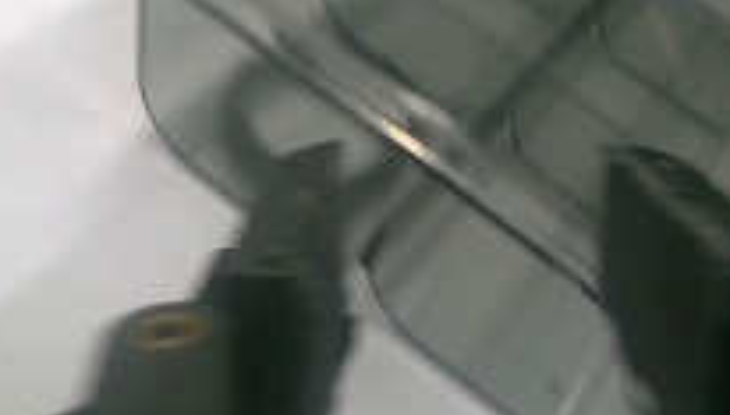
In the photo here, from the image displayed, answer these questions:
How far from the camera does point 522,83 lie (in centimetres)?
20.5

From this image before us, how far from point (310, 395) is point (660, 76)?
184mm

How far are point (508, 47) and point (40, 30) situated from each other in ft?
0.394

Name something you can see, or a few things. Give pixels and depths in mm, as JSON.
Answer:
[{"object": "box", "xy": [533, 72], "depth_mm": 209}]

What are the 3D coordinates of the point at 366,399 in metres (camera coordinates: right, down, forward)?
(0.001, 0.036, 0.145)

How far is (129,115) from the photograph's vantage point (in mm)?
169

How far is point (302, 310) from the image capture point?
7.6 centimetres

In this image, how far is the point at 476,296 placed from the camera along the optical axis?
15.7cm

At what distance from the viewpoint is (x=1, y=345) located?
0.439ft

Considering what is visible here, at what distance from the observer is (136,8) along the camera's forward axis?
0.188 m

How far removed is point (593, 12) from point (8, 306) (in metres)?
0.183

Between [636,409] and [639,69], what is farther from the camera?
[639,69]

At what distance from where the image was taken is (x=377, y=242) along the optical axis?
0.506 ft

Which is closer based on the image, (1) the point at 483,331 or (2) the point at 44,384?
(2) the point at 44,384

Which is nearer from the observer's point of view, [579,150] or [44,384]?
[44,384]

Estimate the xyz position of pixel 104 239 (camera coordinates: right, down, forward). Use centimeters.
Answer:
(-5.0, 0.6, 15.1)

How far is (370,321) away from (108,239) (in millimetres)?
54

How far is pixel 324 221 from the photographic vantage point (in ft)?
0.289
